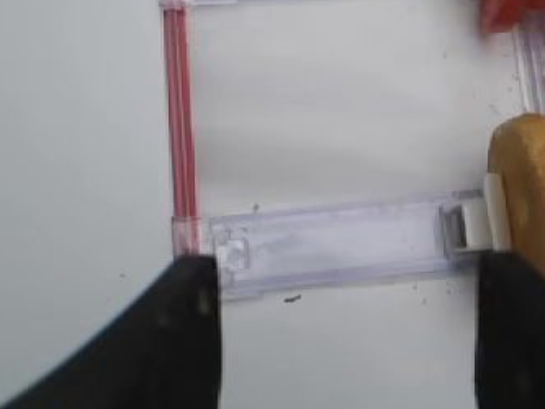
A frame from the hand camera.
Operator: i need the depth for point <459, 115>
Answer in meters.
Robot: 0.364m
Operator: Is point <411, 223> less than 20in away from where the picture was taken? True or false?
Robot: true
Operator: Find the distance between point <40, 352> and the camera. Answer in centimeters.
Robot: 36.6cm
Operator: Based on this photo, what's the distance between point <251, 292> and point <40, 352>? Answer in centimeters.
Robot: 9.3cm
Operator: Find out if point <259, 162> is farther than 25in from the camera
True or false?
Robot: false
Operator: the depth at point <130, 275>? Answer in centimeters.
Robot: 36.6cm
